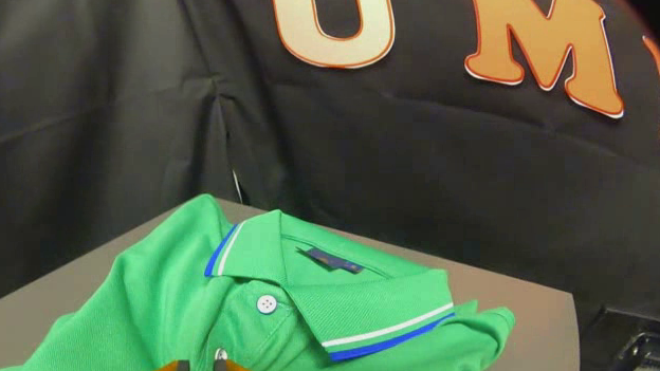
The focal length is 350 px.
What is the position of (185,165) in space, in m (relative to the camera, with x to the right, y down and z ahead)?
(-0.420, -0.075, 0.961)

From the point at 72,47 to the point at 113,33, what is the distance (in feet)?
0.421

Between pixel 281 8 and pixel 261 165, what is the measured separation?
0.558m

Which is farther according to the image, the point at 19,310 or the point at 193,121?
the point at 193,121

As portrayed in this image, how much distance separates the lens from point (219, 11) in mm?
915

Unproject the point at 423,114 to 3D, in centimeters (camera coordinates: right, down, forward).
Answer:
(22.6, -18.6, 77.2)

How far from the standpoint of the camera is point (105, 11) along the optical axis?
65.0 centimetres

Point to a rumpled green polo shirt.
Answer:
(150,332)

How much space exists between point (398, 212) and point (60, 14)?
3.335 ft

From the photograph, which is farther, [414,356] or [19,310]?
[19,310]

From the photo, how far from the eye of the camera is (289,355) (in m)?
0.151

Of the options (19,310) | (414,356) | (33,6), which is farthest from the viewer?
(33,6)

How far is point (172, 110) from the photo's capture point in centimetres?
89.3

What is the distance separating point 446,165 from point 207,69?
75.1 centimetres

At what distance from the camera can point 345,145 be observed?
3.021 ft

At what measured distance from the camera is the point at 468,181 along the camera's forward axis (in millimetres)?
770

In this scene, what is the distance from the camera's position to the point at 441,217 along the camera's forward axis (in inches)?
33.11

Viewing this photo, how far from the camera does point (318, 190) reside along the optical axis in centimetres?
102.8
